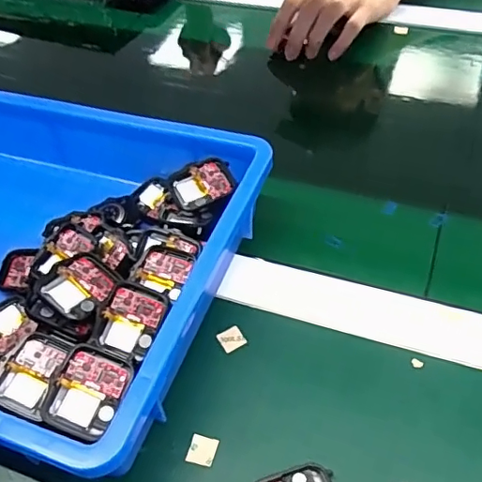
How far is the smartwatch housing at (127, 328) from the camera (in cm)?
29.9
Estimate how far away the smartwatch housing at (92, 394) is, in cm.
26.8
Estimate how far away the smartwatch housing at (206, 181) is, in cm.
36.7
